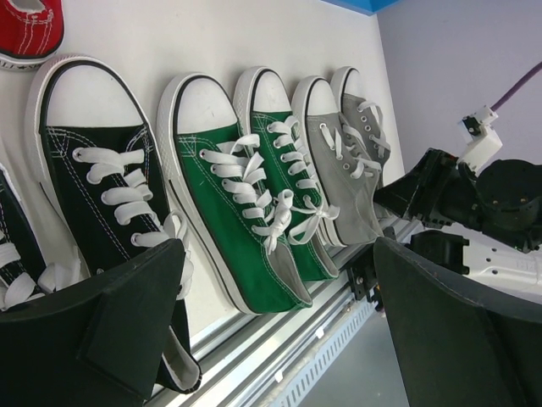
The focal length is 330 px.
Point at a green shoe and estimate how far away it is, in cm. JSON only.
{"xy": [260, 99], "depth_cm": 36.3}
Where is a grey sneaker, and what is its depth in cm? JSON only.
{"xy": [347, 173], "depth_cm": 46.0}
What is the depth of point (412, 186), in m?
0.444
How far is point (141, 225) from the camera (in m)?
0.219
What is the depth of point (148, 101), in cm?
30.2
